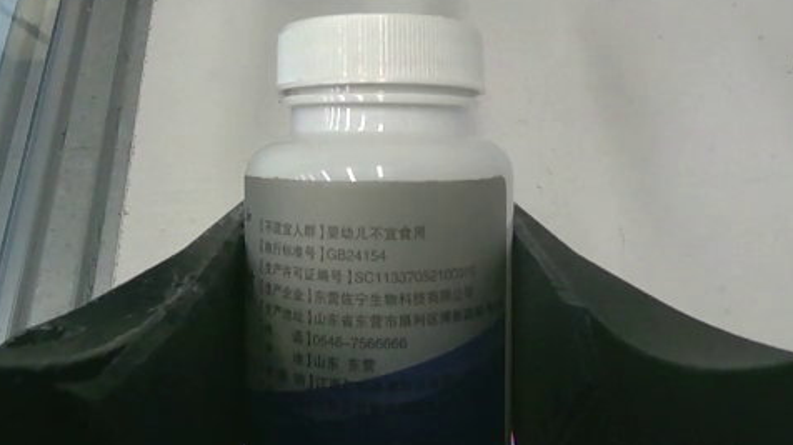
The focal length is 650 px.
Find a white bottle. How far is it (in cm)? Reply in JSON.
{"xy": [379, 217], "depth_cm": 9.9}
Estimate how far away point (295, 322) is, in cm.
10.1
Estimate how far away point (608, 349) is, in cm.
7.3
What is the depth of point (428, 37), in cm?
10.7
